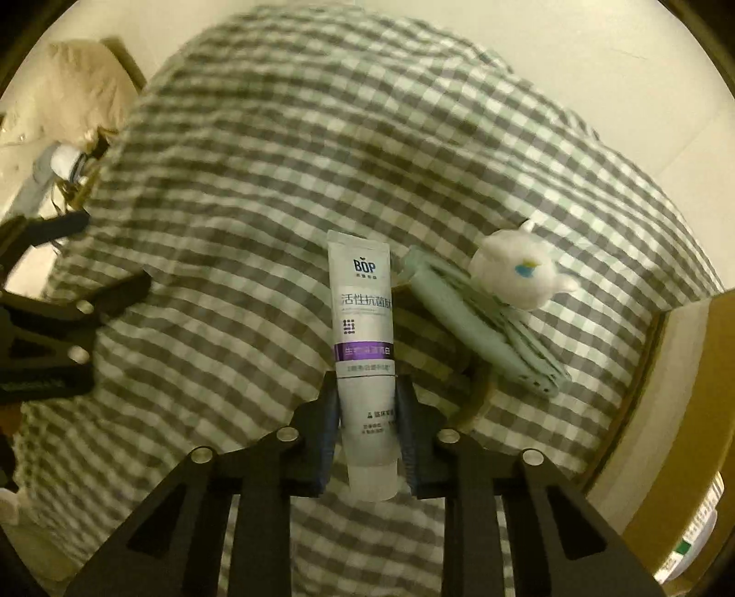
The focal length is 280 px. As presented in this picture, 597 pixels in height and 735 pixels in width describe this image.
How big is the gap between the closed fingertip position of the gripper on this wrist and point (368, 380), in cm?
2.7

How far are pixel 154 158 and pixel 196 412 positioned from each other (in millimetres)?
199

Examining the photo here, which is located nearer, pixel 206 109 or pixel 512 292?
pixel 512 292

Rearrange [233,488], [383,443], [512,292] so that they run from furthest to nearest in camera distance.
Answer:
[512,292]
[383,443]
[233,488]

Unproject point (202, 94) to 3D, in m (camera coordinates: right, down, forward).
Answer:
(-0.131, -0.173, 0.153)

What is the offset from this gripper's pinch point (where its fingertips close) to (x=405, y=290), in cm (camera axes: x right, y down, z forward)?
(2.1, -4.5, 1.6)

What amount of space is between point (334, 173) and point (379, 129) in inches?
1.64

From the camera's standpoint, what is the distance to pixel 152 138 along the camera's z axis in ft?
0.514

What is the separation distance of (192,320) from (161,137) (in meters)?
0.161

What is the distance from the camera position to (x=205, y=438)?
0.438 feet

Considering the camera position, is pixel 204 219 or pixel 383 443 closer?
pixel 383 443

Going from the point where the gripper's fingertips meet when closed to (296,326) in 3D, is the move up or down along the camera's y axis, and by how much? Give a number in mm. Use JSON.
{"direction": "up", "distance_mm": 25}

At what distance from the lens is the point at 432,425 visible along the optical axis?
0.086m

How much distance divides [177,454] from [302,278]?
0.447ft

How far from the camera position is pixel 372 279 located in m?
0.113

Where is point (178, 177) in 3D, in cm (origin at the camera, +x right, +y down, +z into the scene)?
(-14.1, -9.8, 16.4)

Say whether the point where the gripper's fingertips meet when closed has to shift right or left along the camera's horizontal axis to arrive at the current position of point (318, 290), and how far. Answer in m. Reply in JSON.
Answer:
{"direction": "left", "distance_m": 0.028}

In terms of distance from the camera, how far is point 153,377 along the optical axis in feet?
0.462

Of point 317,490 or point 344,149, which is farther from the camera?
point 344,149

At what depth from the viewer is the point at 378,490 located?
0.327ft

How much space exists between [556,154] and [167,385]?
0.298 meters

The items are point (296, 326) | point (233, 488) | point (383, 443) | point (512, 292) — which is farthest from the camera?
point (296, 326)

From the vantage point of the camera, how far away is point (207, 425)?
0.449 feet

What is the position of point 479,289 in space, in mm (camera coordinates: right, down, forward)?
(61, -9, 140)

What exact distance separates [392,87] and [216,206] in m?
0.142

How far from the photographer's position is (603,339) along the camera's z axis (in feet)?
0.466

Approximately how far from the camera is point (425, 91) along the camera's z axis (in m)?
0.141
